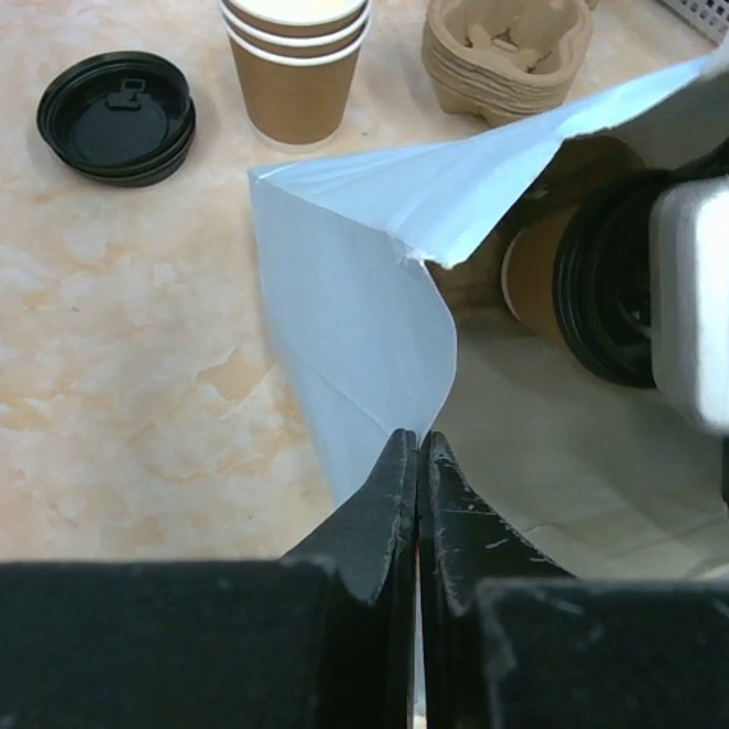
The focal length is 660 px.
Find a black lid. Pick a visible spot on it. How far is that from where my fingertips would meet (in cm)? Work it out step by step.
Where the fingertips would meet: pixel (419, 450), depth ≈ 14.9 cm
Black lid: pixel (116, 110), depth ≈ 41.8 cm
Forward = object depth - fingertip depth = 41.8 - 14.9 = 26.9 cm
Right of the fingertips ≈ -19.5 cm
Down from the fingertips ≈ -18.3 cm
Straight-line distance = sqrt(forward^2 + right^2 + down^2) = sqrt(26.9^2 + (-19.5)^2 + (-18.3)^2) = 37.9 cm
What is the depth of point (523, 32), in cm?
47.3
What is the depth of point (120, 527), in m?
0.341
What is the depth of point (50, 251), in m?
0.393
